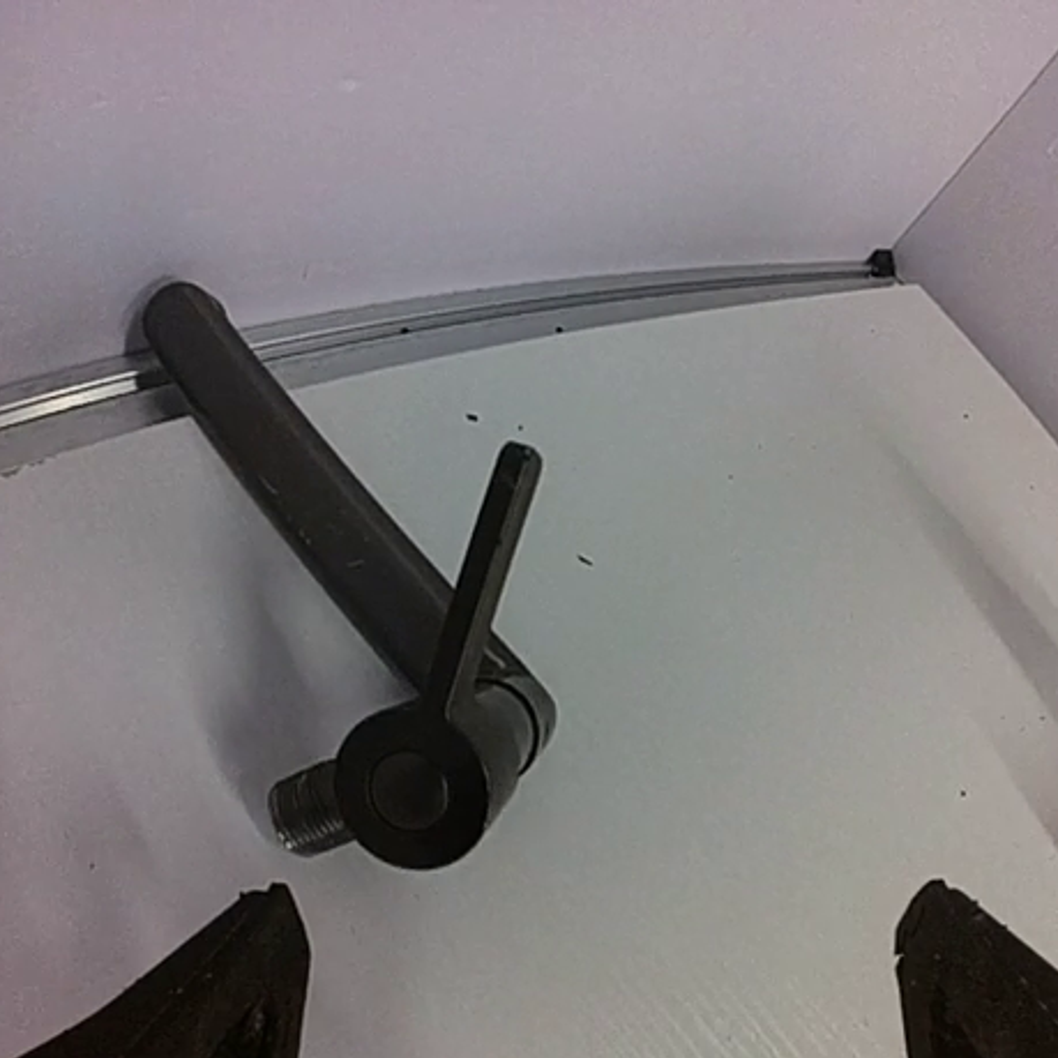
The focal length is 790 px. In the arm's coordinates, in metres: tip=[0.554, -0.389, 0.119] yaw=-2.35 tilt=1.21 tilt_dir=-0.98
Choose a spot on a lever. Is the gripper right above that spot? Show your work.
Lever: pixel (429, 771)
Spot straight below the gripper: (415, 1005)
Gap right in the picture ≈ -0.020 m
Gap up in the picture ≈ 0.032 m
Picture right, in the arm's axes = (cos(yaw), sin(yaw)) = (cos(-2.35), sin(-2.35)) = (-0.703, -0.711)
Picture up, in the arm's axes = (-sin(yaw), cos(yaw)) = (0.711, -0.703)
Move = gap right × picture right + gap up × picture up = -0.020 × (-0.703, -0.711) + 0.032 × (0.711, -0.703) = (0.037, -0.008) m
Target = tip + move = (0.554, -0.389) + (0.037, -0.008) = (0.591, -0.397) m
Length of the move = √(0.037² + (-0.008)²) = 0.038 m
Lined up (within 0.02 m)? 0.038 ≥ 0.02, so no
